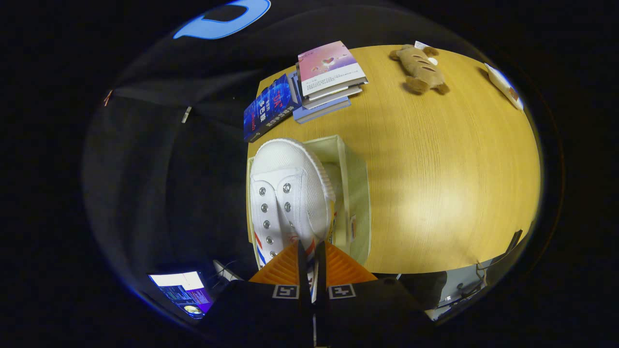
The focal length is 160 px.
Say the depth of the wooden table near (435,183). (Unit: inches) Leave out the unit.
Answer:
10.7
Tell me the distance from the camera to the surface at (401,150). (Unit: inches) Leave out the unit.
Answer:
12.5
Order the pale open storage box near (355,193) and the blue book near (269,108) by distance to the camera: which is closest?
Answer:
pale open storage box
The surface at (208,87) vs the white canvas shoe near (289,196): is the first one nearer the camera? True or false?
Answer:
False
